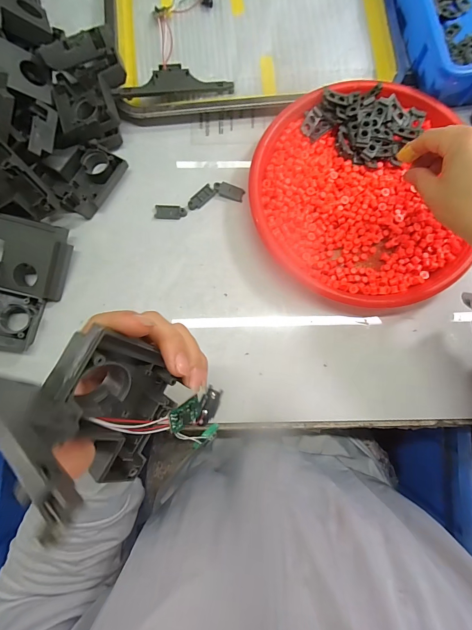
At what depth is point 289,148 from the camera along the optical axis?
1.145 ft

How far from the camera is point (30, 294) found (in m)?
0.332

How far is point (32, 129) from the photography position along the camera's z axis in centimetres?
33.3

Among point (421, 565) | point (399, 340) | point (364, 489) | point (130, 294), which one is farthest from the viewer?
point (130, 294)

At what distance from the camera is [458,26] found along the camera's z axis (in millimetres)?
381

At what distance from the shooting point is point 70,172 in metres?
0.373

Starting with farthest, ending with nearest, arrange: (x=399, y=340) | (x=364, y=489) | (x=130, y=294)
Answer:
1. (x=130, y=294)
2. (x=399, y=340)
3. (x=364, y=489)

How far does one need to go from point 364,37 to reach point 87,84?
33.7cm

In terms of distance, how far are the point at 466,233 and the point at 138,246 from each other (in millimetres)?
321

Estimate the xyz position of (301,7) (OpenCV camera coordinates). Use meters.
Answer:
(0.085, -0.392, 0.399)

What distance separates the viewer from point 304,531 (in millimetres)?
205

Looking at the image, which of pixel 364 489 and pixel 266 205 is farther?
pixel 266 205

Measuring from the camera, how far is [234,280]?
0.350 metres

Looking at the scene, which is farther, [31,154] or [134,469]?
[31,154]

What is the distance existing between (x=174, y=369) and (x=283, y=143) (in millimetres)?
298

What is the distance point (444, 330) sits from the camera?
1.060 feet

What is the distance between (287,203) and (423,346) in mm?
213

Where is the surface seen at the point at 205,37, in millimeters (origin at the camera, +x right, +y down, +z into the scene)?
(-36, -348, 400)

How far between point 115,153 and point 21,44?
0.154 metres

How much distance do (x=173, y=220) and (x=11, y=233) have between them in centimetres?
16.0

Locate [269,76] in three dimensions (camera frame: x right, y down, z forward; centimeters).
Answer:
(4.3, -29.4, 38.7)

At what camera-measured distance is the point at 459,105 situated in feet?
1.181

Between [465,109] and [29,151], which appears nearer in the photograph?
[29,151]
